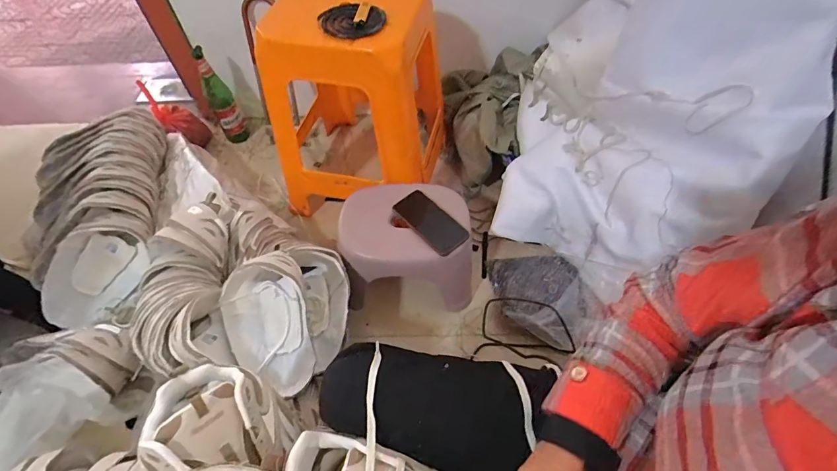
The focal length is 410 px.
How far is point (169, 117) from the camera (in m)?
1.210
